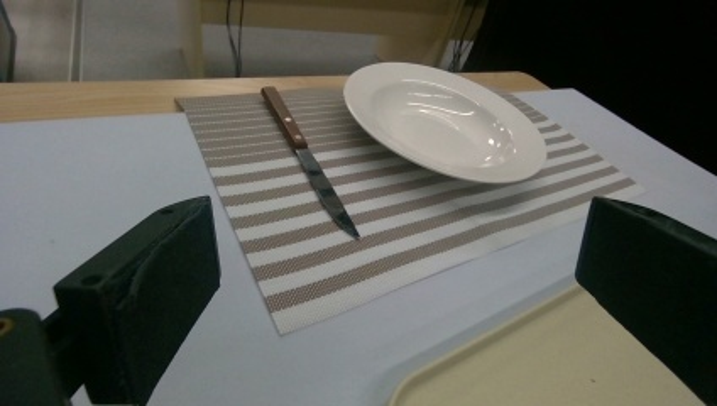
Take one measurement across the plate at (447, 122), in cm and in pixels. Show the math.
Real size ≈ 21.0 cm
Opposite edges: (350, 75), (539, 169)
Apparent size = sqrt((539 - 350)^2 + (169 - 75)^2) = 211 px
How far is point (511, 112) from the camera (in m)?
0.419
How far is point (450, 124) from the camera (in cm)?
42.0
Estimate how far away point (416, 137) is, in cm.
38.4
